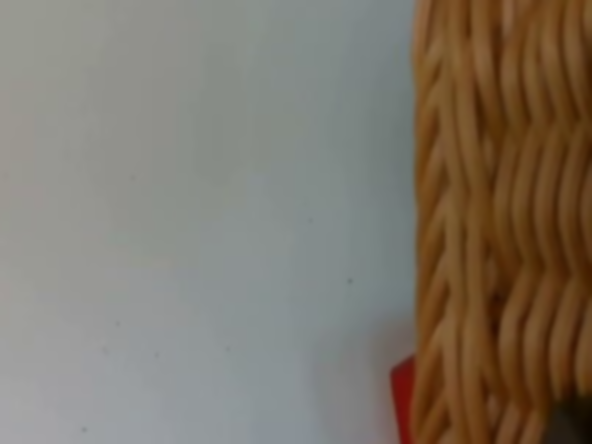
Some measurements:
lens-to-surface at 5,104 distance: 10.6 inches
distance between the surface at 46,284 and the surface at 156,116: 2.6 inches
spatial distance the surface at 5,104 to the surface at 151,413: 4.6 inches
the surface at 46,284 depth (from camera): 11.2 inches
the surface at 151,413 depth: 12.4 inches
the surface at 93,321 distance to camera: 11.7 inches
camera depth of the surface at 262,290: 13.4 inches
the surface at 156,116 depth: 11.9 inches
